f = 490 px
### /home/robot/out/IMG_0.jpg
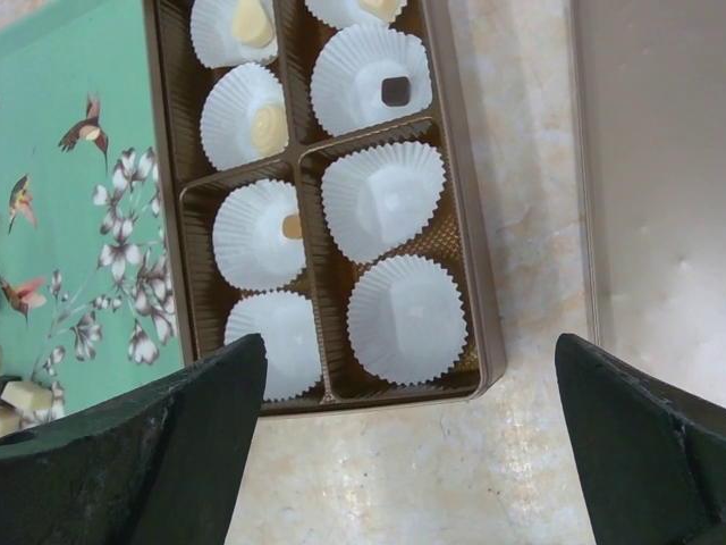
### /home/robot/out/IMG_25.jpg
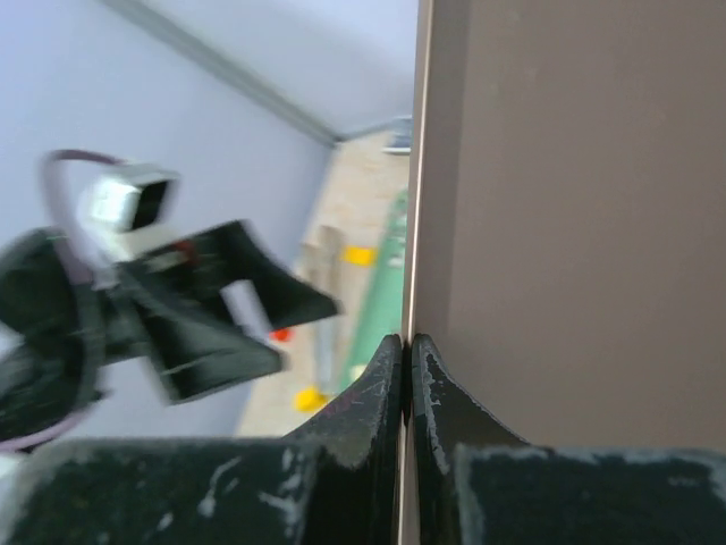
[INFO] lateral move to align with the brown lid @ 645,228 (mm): right by 75
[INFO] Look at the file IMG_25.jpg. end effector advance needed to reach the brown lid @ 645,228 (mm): 31
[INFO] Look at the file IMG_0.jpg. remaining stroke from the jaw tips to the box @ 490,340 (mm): 69
